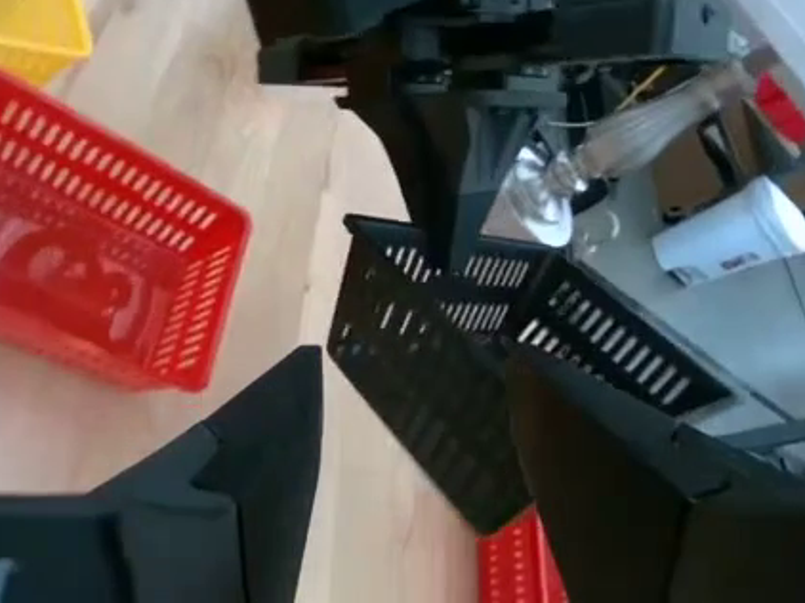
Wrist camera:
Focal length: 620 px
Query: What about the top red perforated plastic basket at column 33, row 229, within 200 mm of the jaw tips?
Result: No.
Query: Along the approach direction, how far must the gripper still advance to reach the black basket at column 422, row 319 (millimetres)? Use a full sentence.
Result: The forward offset of the black basket at column 422, row 319 from the gripper's fingertips along the gripper's pointing direction is 69 mm.
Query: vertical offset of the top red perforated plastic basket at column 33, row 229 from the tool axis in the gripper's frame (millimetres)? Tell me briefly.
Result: You'd move 41 mm down.
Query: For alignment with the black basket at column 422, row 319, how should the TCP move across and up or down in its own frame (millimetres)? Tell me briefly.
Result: The gripper should go 9 mm right and 22 mm down.
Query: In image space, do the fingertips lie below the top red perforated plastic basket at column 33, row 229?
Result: Yes.
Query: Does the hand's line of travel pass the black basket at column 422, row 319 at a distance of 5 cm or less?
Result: Yes.
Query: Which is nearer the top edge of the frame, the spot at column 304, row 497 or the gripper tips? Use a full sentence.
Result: The gripper tips are nearer the top of the frame than the spot at column 304, row 497.
